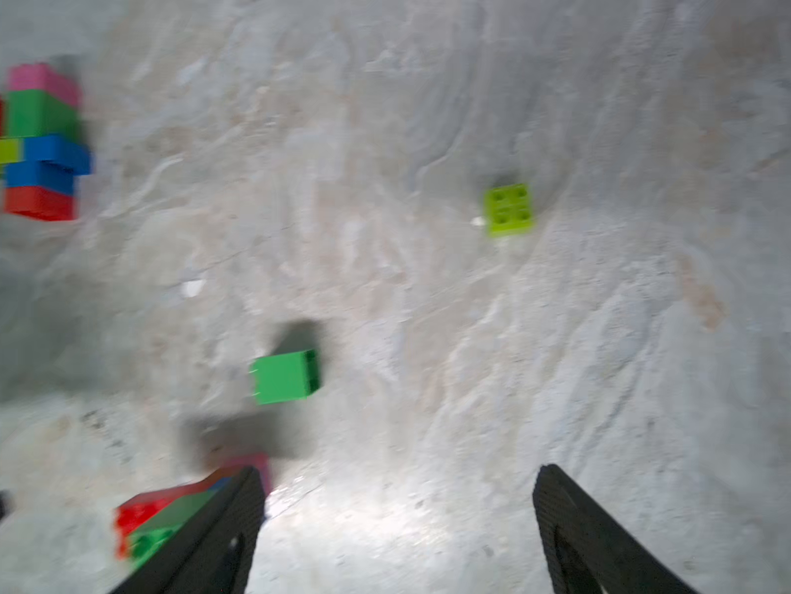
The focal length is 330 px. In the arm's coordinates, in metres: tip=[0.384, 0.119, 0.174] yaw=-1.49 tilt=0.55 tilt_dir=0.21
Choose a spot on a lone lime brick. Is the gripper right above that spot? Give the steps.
Lone lime brick: pixel (508, 209)
Spot straight below the gripper: (409, 380)
Gap right in the image ≈ 0.074 m
Gap up in the image ≈ 0.121 m
Image right, in the arm's axes = (cos(yaw), sin(yaw)) = (cos(-1.49), sin(-1.49)) = (0.081, -0.997)
Image up, in the arm's axes = (-sin(yaw), cos(yaw)) = (0.997, 0.081)
Move = gap right × image right + gap up × image up = 0.074 × (0.081, -0.997) + 0.121 × (0.997, 0.081) = (0.127, -0.064) m
Target = tip + move = (0.384, 0.119) + (0.127, -0.064) = (0.511, 0.055) m
Length of the move = √(0.127² + (-0.064)²) = 0.142 m
Lined up (within 0.02 m)? 0.142 ≥ 0.02, so no
